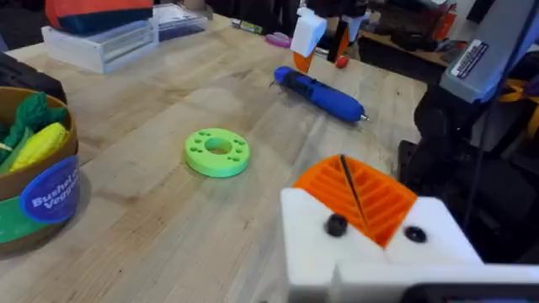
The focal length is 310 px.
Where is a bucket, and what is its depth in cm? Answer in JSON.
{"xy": [40, 186], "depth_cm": 24.2}
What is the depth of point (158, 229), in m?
0.320
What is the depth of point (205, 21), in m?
0.818
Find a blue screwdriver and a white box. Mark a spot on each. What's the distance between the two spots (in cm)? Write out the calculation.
Blue screwdriver: at (330, 99), depth: about 57.5 cm
White box: at (102, 51), depth: about 52.6 cm
Difference across the image: about 40.8 cm
Depth difference = 57.5 - 52.6 = 4.9 cm
Straight-line distance = sqrt(difference across the image^2 + depth difference^2) = sqrt(40.8^2 + 4.9^2) = 41.1 cm
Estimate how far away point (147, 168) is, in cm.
38.6
